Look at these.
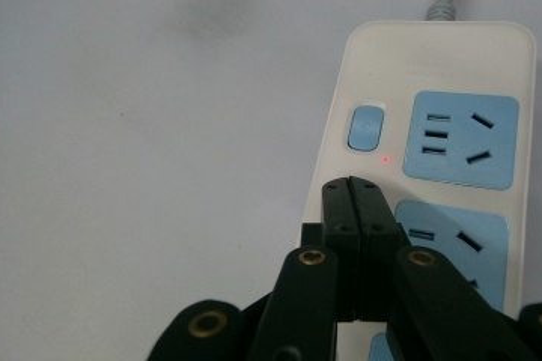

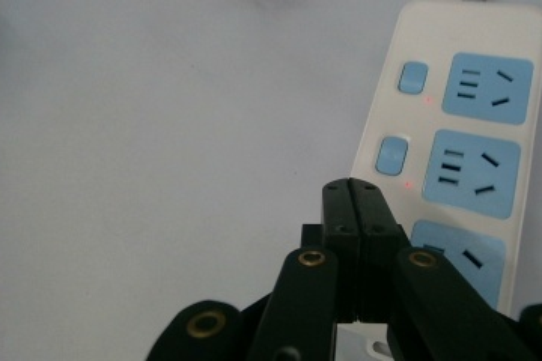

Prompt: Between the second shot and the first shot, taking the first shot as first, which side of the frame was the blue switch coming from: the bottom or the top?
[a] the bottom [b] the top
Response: a

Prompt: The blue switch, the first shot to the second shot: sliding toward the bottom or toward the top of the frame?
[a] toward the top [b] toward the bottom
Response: a

